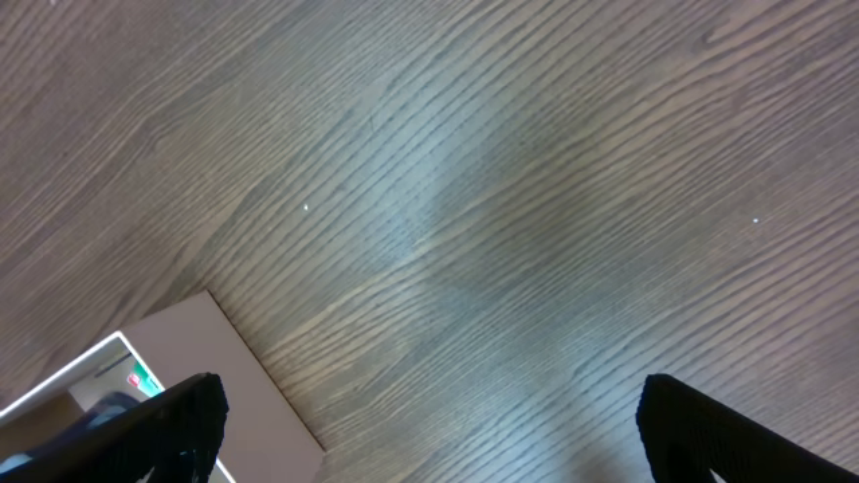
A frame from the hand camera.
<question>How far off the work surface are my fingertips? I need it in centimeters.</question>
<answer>Roughly 26.9 centimetres</answer>
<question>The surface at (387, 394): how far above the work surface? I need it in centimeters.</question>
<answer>Roughly 0.0 centimetres</answer>
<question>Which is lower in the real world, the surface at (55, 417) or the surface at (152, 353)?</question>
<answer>The surface at (55, 417)</answer>
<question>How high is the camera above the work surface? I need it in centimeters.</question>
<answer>Roughly 35.6 centimetres</answer>
